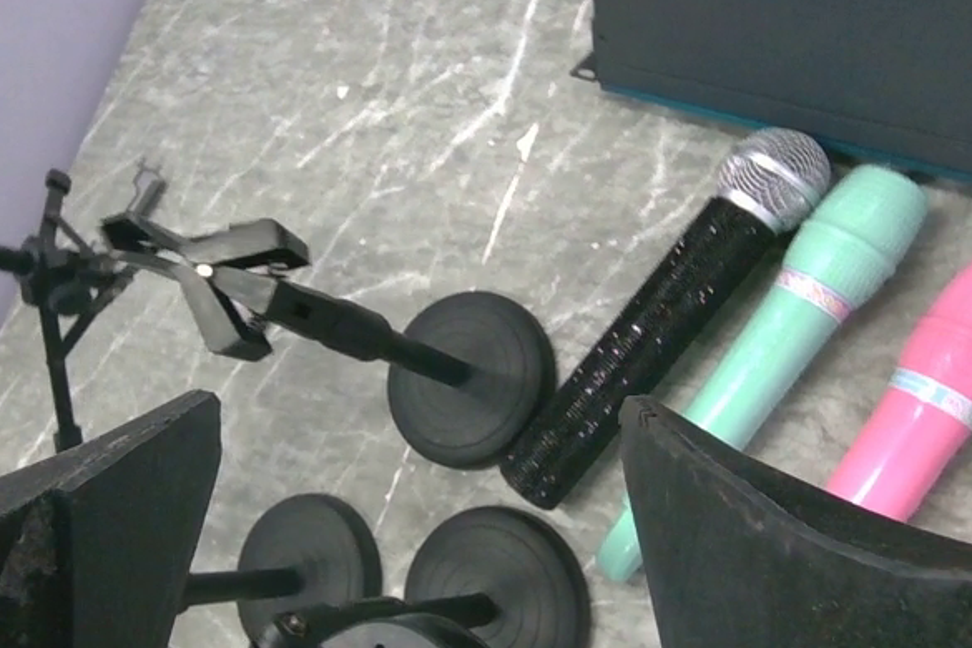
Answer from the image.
If the black microphone at (771, 176) were shoved to the left across the picture, would it head toward the edge or the middle? Answer: The middle.
If the black microphone at (771, 176) were slid right in the camera's view with the gripper held still, would the two get closer? Answer: No.
